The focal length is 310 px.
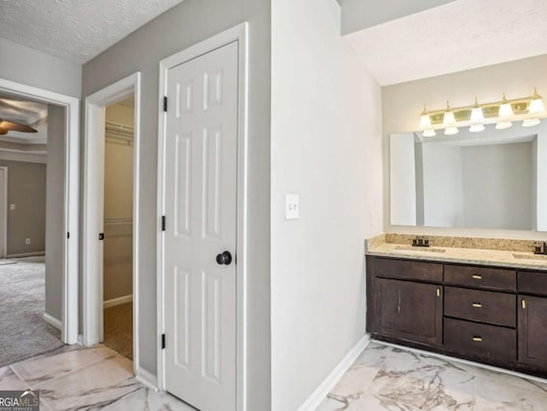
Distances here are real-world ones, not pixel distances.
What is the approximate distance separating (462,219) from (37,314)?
4501 millimetres

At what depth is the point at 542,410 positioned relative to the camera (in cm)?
174

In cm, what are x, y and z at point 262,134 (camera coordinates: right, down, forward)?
(-5, -35, 152)

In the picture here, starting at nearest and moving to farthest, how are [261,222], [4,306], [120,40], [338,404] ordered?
[261,222] → [338,404] → [120,40] → [4,306]

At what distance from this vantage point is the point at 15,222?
7493mm

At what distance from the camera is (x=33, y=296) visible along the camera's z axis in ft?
13.6

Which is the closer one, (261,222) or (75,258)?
(261,222)

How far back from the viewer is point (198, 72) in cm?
182

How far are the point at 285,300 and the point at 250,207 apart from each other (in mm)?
512

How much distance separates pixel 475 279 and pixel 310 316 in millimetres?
1361

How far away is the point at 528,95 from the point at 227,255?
2812 millimetres

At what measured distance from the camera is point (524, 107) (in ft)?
8.21

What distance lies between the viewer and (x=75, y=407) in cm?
188

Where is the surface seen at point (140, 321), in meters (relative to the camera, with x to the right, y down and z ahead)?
(-0.93, 0.82, 2.20)

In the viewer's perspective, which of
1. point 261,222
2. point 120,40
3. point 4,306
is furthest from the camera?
point 4,306

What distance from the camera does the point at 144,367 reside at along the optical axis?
2.16 meters

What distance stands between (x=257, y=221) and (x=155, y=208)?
36.8 inches

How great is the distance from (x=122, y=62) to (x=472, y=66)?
2.93m

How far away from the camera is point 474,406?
1.79 metres

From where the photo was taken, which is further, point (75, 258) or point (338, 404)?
point (75, 258)

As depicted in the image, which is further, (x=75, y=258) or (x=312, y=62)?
(x=75, y=258)

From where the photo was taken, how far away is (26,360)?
2.46 m

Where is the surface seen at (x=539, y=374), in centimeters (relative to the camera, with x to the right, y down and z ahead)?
(184, 117, 203)
